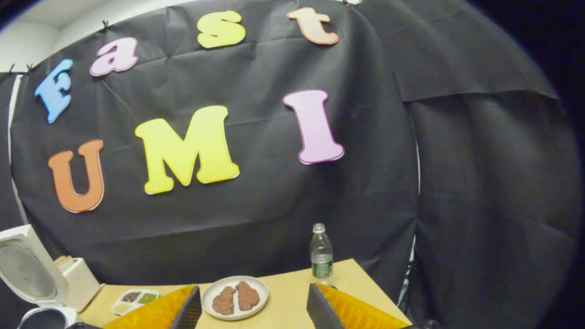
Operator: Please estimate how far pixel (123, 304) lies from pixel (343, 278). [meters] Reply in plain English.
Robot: The distance separating pixel (123, 304) and pixel (343, 278) is roughly 0.733 m.
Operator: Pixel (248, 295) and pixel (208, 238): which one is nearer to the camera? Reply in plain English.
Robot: Pixel (248, 295) and pixel (208, 238) differ in depth, and the closer of them is pixel (248, 295).
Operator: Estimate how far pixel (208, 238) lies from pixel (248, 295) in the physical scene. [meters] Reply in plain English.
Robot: The segment joining pixel (248, 295) and pixel (208, 238) has a length of 0.292 m.
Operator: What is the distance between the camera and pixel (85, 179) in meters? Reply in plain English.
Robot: Pixel (85, 179) appears at a camera distance of 0.584 m.
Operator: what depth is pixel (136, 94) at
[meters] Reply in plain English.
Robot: Relative to the camera, pixel (136, 94) sits at a depth of 0.672 m.
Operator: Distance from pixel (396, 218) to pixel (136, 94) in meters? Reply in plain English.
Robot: Taking depth into account, pixel (136, 94) and pixel (396, 218) are 1.226 m apart.
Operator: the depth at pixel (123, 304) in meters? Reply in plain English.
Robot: Along the camera's viewing axis, pixel (123, 304) is 0.410 m out.
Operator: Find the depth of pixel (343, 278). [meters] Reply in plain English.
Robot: Pixel (343, 278) has a depth from the camera of 0.572 m.
